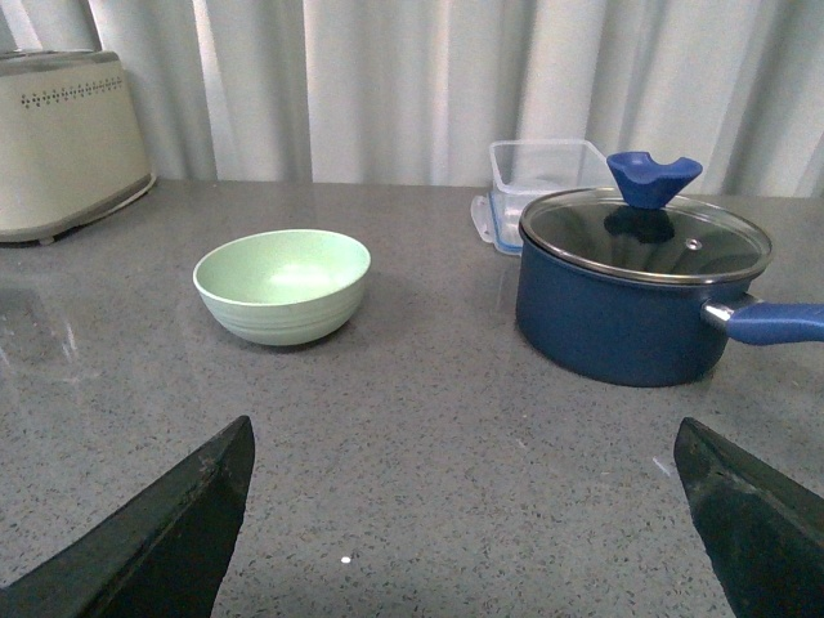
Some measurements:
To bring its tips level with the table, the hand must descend 0.155 m.
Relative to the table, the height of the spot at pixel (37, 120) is 0.129 m.
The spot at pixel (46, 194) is 0.056 m above the table.
